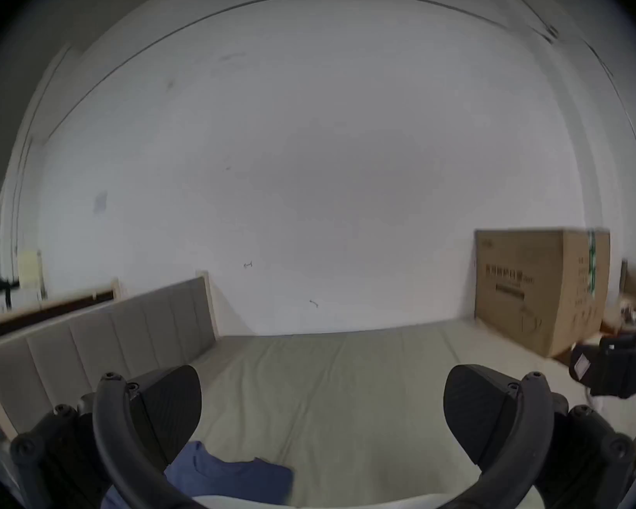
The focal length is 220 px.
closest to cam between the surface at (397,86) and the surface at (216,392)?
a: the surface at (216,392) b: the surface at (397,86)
a
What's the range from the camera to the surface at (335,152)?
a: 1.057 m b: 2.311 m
a
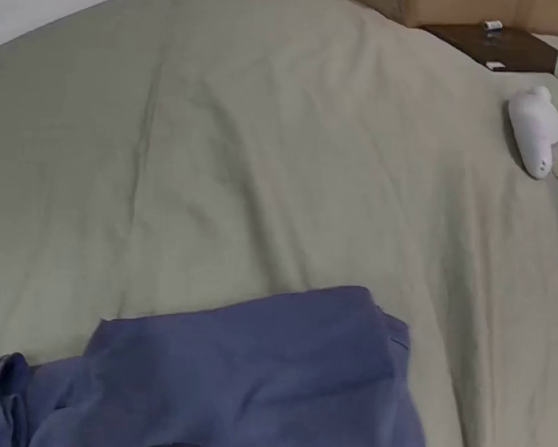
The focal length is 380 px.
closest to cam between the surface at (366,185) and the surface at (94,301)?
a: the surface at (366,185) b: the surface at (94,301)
b
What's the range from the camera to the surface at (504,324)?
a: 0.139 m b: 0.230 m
b
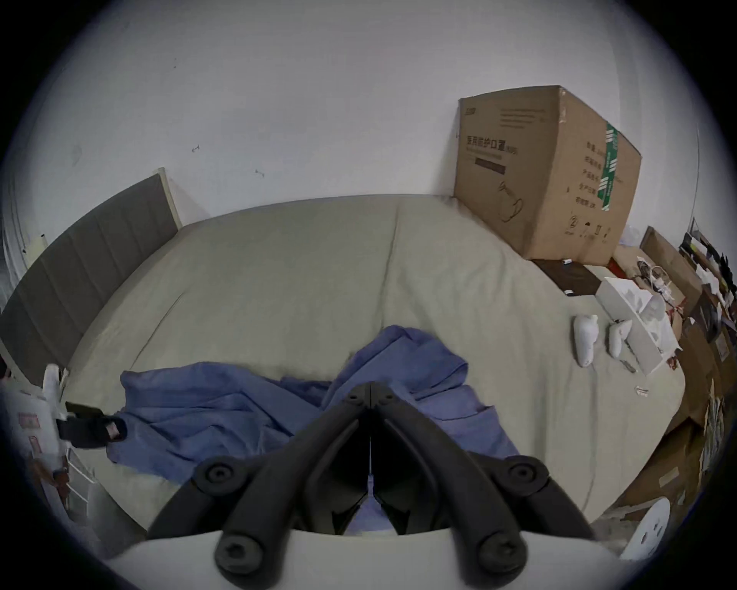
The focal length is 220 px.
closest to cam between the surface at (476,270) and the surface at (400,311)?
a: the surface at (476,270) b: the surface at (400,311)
b
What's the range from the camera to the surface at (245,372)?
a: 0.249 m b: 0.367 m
a
